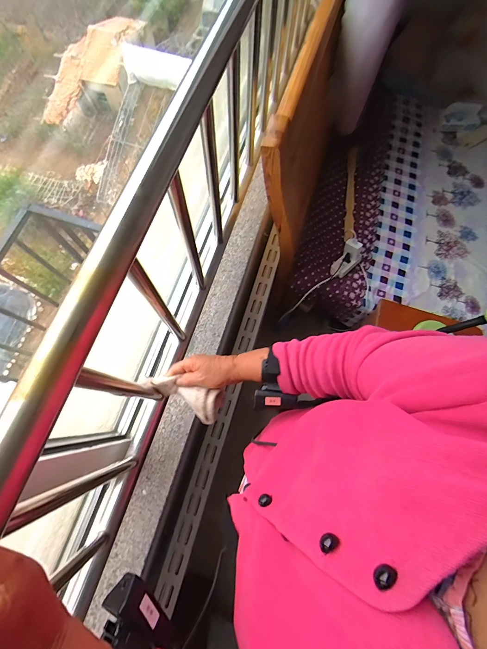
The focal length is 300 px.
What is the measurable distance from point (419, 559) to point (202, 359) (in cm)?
40.0

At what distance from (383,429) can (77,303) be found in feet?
0.876

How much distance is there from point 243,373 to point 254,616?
29.9 centimetres

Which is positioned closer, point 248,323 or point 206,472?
point 206,472

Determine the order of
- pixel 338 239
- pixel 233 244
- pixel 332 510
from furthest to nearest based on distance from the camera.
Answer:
pixel 338 239
pixel 233 244
pixel 332 510

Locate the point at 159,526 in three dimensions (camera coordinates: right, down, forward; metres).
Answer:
(-0.180, 0.431, 0.629)

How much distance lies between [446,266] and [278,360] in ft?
3.357

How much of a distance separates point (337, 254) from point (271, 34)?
2.194 ft

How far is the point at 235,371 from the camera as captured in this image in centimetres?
50.0

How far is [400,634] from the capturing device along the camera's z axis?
0.514 feet

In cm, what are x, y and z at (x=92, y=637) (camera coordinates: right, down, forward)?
(-11.3, 23.6, 22.2)

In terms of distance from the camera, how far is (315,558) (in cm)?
21.2

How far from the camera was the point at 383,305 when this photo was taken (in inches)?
40.01

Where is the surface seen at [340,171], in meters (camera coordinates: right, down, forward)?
(0.406, -0.636, 1.231)

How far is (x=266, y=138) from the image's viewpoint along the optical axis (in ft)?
2.020

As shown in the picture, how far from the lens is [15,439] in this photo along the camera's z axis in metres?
0.218

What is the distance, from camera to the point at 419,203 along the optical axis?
3.976 feet

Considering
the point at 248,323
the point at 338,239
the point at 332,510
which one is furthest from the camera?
the point at 338,239

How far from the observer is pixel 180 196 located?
377mm

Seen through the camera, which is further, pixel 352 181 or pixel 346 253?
pixel 352 181

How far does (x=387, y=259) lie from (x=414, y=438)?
1077 mm

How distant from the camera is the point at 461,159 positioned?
124.0 centimetres

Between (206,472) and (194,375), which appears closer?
(194,375)
